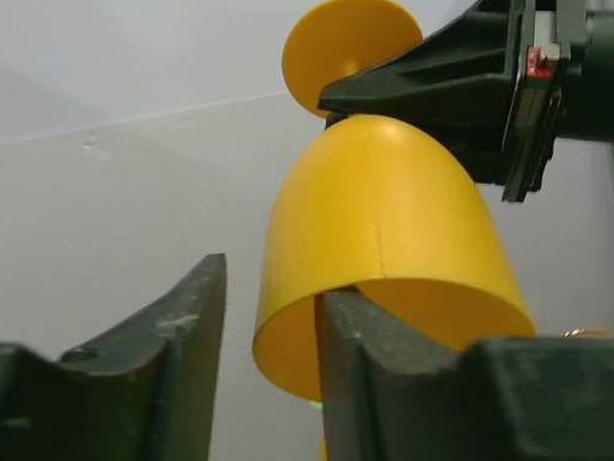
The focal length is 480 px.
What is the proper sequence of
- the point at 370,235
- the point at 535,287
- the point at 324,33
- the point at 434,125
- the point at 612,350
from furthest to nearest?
the point at 535,287, the point at 324,33, the point at 434,125, the point at 370,235, the point at 612,350

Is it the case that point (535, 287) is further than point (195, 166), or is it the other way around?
point (535, 287)

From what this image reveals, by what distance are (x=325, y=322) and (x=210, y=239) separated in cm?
55.6

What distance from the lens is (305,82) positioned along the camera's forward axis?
244mm

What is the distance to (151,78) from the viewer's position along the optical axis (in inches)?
24.52

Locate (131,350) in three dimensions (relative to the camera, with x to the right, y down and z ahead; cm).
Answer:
(-2.8, 1.9, 7.4)

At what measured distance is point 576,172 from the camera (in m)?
0.842

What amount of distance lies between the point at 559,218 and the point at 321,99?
2.476ft

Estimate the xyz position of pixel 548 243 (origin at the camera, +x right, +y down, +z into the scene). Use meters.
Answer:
(0.408, 0.022, 0.831)

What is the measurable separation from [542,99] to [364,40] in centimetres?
8.8

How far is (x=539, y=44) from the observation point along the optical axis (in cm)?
18.8

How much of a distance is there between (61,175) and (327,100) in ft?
1.653

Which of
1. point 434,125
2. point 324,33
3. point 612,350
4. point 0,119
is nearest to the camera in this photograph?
point 612,350

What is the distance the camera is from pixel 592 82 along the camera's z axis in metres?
0.196

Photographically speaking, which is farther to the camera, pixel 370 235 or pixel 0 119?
pixel 0 119

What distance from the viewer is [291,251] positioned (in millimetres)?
142

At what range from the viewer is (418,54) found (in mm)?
220

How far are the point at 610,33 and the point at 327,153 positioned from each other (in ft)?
0.424

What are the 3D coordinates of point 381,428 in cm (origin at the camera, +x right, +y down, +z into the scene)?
(1.0, 2.6, 6.4)

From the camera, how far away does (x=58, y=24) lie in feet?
1.912

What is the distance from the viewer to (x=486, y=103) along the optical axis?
0.624 feet

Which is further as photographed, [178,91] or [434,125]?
[178,91]

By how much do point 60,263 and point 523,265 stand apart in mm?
714
